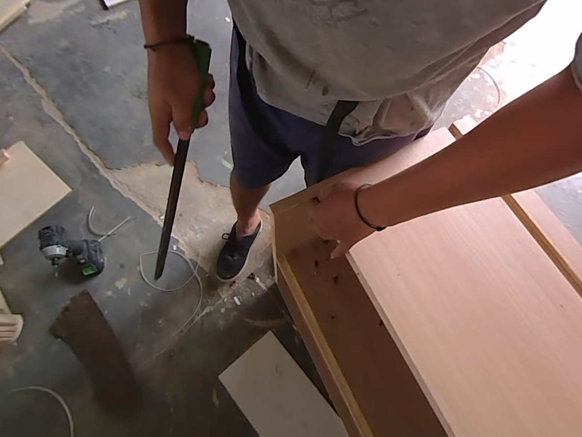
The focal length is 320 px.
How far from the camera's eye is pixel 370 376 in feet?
2.128

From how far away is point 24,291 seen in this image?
112.8 centimetres

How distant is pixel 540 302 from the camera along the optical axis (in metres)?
0.456

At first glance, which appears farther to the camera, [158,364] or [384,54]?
[158,364]

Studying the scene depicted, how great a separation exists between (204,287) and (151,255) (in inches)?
8.93

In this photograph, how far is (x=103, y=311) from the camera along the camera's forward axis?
1094mm

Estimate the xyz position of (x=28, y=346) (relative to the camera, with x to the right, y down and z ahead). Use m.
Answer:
(-0.887, 0.433, 1.070)

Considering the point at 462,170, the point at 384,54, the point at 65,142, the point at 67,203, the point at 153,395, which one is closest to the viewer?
the point at 384,54

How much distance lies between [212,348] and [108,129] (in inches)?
39.43

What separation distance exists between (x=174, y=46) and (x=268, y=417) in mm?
1006

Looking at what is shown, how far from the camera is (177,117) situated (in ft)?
1.235

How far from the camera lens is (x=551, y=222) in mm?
501

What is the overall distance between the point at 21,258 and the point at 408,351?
4.450 feet

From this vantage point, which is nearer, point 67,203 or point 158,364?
point 158,364

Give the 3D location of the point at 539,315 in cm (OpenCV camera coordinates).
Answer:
(35.3, 13.7, 44.9)

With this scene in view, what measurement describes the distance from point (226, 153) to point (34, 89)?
3.026 feet

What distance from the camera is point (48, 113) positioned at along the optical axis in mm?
1365

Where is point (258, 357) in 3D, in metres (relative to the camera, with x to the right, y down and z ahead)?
(-0.107, 0.465, 1.055)

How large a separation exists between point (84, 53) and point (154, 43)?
5.068 ft

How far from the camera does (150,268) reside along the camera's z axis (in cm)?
112.3

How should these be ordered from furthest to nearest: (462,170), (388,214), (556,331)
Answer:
(556,331)
(388,214)
(462,170)

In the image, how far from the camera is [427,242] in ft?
1.577

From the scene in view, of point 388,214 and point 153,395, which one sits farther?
point 153,395
